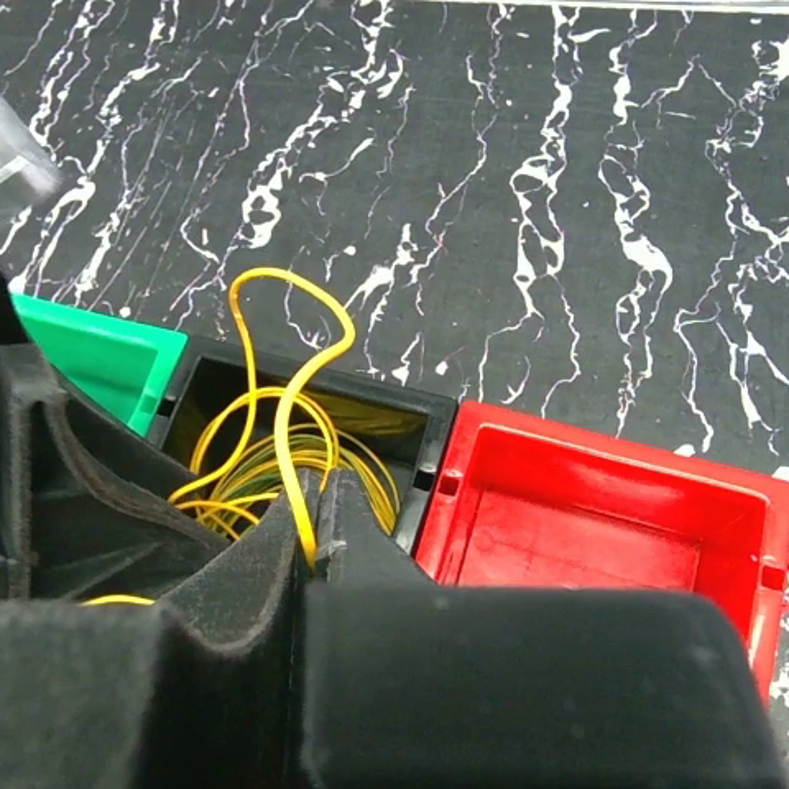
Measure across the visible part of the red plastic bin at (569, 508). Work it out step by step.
Physical span ≈ 11.9 cm
Edge pixels: (436, 486), (782, 591)
Apparent span = √((782 − 436)² + (591 − 486)²) = 362 px
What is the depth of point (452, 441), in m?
0.268
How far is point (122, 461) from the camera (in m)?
0.253
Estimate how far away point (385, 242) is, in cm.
40.1
